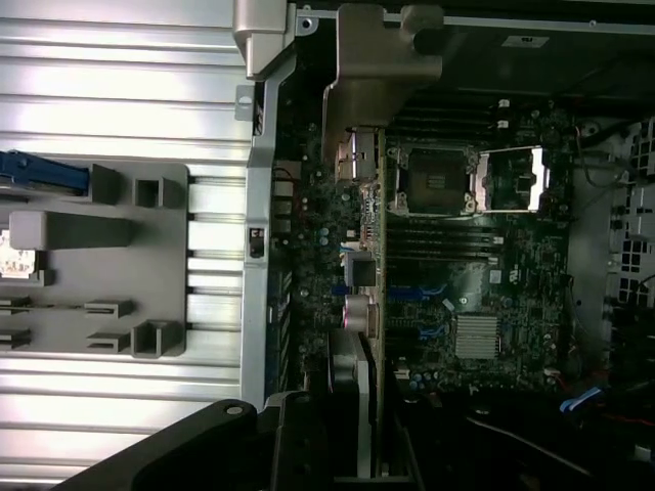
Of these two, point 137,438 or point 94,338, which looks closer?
point 94,338

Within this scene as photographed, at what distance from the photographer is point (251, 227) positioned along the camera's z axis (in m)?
0.266

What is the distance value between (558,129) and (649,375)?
24.7 centimetres

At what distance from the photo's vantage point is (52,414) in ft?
1.454

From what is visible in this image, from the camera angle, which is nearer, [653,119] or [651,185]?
[651,185]

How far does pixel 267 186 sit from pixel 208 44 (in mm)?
254

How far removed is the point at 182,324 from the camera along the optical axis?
0.435 meters

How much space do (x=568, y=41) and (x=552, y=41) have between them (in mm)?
11

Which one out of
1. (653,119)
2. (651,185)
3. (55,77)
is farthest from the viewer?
(55,77)

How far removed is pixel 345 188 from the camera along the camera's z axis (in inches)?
16.18

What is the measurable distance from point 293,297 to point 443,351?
167mm

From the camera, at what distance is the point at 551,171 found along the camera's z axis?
0.413m

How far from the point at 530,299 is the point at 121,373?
449 mm

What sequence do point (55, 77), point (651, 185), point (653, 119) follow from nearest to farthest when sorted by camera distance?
1. point (651, 185)
2. point (653, 119)
3. point (55, 77)

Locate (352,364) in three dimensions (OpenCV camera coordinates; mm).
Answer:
(8, 35, 125)

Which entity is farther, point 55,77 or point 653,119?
point 55,77

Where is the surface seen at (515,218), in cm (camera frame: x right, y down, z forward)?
(19.5, -3.3, 41.4)

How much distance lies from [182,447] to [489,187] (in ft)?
1.303

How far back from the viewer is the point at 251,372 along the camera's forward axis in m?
0.270

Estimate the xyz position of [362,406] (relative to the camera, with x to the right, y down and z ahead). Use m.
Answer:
(0.010, 0.045, 0.115)

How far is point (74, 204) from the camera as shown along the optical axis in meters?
0.427

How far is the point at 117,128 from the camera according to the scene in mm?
431

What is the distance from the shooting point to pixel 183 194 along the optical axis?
1.407 feet
